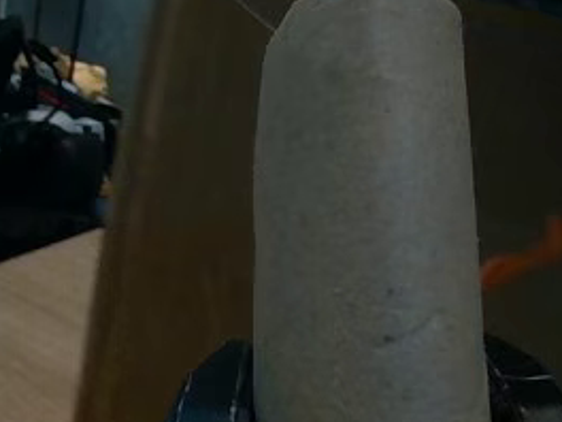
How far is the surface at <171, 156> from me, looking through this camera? Approx. 20.5 cm
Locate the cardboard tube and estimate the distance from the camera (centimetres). <369, 378>, 7.5 cm
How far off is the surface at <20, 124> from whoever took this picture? Approx. 99.7 cm
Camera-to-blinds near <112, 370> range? Blinds not visible
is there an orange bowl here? No
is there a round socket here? No
